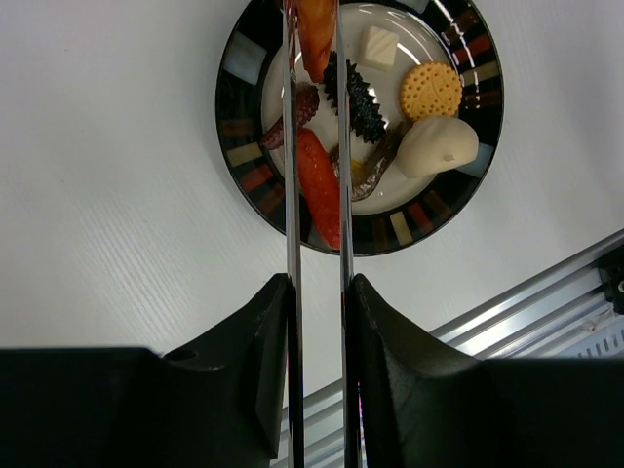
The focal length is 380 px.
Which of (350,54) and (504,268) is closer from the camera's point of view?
(350,54)

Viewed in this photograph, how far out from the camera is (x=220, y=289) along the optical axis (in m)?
0.33

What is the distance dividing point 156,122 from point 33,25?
98 mm

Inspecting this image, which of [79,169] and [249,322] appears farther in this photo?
[79,169]

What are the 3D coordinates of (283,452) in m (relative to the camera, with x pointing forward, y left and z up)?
(0.074, 0.007, -0.043)

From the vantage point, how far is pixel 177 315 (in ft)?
1.08

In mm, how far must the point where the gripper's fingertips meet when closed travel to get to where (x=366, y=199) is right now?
178

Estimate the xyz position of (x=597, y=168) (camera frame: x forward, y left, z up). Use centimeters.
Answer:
(35.8, -26.7, 6.3)

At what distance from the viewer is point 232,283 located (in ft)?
1.08

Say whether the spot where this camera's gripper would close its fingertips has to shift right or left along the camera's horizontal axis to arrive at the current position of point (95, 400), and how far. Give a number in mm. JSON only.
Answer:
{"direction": "left", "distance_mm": 20}

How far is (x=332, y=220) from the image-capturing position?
283 mm

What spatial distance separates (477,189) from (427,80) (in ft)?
0.32

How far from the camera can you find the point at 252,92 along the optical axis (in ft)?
0.91

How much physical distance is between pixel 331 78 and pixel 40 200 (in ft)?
0.79

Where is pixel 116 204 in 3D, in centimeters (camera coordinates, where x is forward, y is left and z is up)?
(29.8, 15.8, 2.4)

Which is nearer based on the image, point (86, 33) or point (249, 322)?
point (249, 322)

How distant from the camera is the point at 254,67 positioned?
0.896 ft

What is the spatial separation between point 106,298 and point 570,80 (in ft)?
1.45

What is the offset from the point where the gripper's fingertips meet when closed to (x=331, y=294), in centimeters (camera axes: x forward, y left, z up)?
(19.7, -1.2, -3.6)

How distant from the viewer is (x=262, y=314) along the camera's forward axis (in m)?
0.10

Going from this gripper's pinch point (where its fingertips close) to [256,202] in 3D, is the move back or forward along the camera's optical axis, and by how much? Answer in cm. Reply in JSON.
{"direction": "forward", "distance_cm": 13.9}

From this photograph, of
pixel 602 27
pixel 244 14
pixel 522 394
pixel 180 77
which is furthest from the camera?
pixel 602 27

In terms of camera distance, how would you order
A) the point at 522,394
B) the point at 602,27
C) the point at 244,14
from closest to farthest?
the point at 522,394
the point at 244,14
the point at 602,27

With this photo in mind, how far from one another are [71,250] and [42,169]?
0.07 metres

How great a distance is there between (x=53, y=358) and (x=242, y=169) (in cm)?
25.7

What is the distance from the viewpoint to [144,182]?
297mm

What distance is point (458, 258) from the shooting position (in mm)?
358
